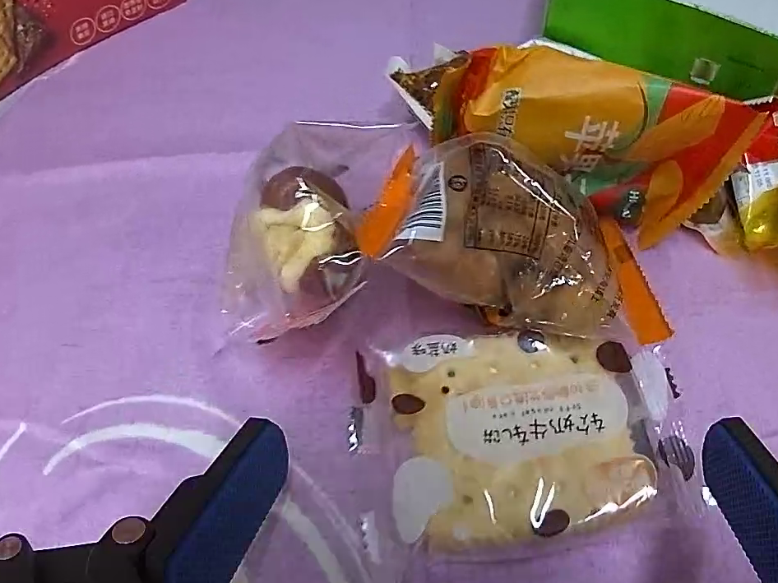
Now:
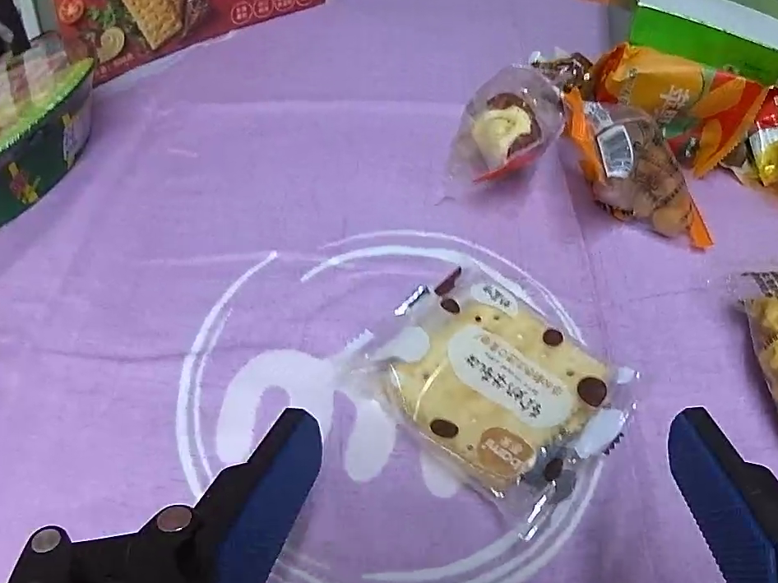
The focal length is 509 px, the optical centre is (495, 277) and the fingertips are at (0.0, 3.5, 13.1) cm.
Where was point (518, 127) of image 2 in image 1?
[312, 240]
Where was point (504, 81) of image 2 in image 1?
[297, 147]
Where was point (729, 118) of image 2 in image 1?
[696, 159]
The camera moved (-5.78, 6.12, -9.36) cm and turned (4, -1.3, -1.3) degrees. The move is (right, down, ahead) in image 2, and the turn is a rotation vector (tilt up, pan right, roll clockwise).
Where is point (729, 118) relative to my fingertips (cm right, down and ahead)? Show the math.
Match in image 1: (696, 159)
Lens distortion: too large to triangulate
Estimated depth: about 24.3 cm
Right of the camera: about 12.5 cm
Down from the camera: about -8.5 cm
Offset = (right, down, depth) - fingertips = (12.5, -8.5, 24.3) - (0.0, 3.5, 13.1) = (12.5, -12.0, 11.2) cm
Is that point where the fingertips would close? no
